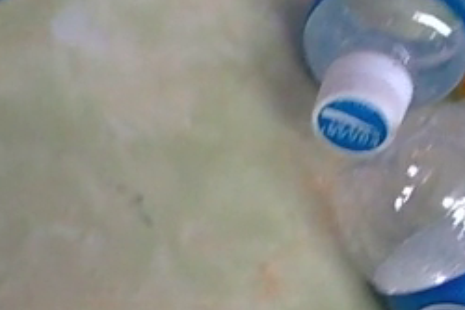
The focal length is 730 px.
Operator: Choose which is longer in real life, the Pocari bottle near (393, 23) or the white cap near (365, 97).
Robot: The Pocari bottle
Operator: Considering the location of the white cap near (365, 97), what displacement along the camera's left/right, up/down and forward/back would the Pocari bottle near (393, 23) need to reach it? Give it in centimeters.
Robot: Left: 1.3 cm, down: 2.8 cm, back: 1.1 cm
